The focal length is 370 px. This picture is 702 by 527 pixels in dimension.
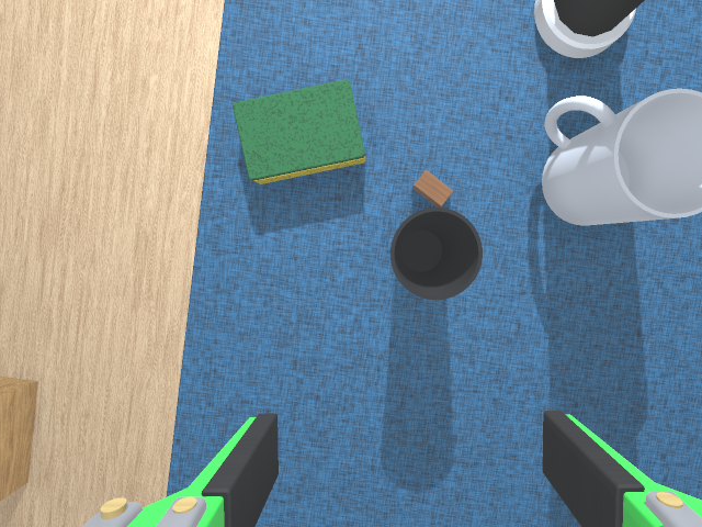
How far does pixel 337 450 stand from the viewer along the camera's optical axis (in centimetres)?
38.6

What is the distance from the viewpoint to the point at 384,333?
0.38 meters

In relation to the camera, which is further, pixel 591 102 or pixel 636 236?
pixel 636 236

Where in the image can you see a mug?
[655,159]

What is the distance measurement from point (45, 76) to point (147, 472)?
1.41 m

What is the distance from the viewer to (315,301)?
37.9cm

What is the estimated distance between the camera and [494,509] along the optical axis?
37.7 centimetres

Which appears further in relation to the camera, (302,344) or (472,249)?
(302,344)

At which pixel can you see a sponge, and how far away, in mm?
(299,132), 343 mm

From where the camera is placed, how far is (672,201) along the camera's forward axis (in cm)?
27.6

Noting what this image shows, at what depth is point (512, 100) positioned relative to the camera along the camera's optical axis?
353 millimetres

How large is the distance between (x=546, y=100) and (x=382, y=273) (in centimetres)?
23.7

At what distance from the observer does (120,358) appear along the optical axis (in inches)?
54.55

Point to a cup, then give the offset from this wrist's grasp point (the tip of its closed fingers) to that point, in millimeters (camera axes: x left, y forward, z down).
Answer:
[436,254], offset (-65, 237, -71)

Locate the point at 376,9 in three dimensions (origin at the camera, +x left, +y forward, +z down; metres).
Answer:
(-0.026, 0.359, -0.246)

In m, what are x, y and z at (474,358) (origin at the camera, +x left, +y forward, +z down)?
(-0.128, 0.370, 0.098)

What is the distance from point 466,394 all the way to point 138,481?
1499 mm

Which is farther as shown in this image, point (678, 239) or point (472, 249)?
point (678, 239)

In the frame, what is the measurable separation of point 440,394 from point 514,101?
0.30 meters

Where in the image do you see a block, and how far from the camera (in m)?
(432, 189), 0.346 m

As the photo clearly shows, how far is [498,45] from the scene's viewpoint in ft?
1.15
